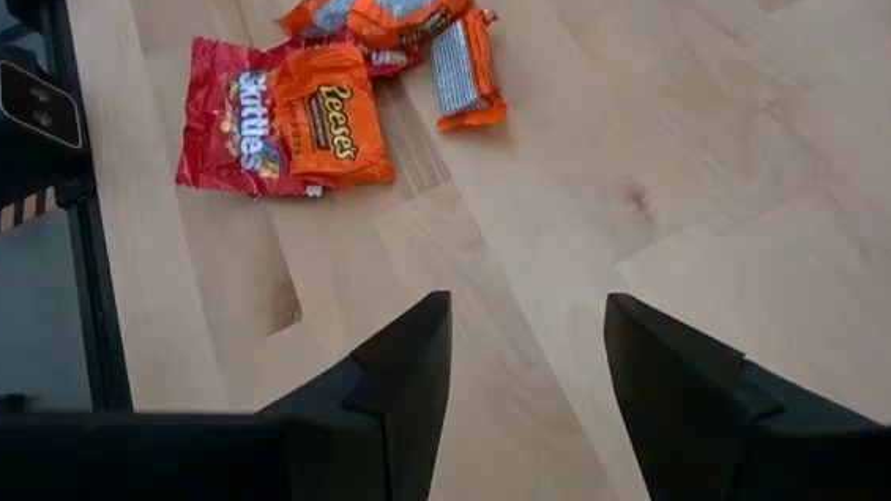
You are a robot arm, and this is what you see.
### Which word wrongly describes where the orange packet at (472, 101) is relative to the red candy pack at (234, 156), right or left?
left

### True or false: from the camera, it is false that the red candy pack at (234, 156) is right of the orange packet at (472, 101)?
true

